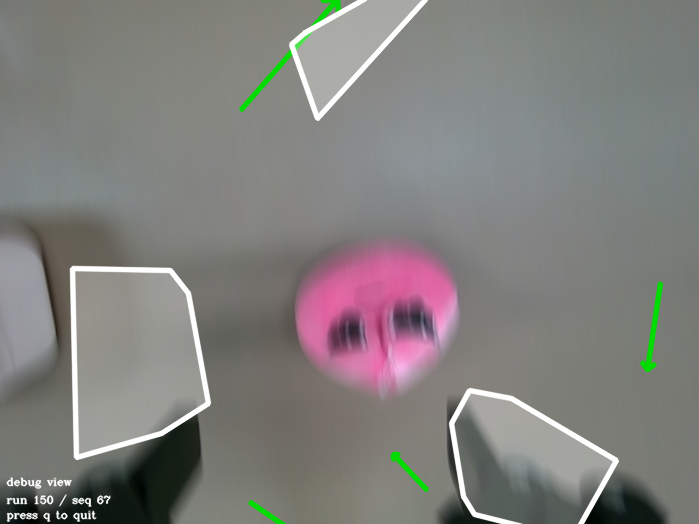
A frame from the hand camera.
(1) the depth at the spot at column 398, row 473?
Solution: About 61.5 centimeters
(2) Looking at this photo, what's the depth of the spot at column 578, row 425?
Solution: About 58.8 centimeters
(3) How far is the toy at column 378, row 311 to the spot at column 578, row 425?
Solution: About 37.3 centimeters
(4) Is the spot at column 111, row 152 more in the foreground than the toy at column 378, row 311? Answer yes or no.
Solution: No
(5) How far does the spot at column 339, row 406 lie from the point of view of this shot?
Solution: About 60.4 centimeters
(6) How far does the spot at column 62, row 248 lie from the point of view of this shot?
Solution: About 58.8 centimeters
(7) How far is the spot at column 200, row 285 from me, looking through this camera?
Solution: About 58.6 centimeters
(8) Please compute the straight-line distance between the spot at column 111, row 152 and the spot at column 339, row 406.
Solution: About 46.9 centimeters
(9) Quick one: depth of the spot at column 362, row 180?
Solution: About 55.2 centimeters
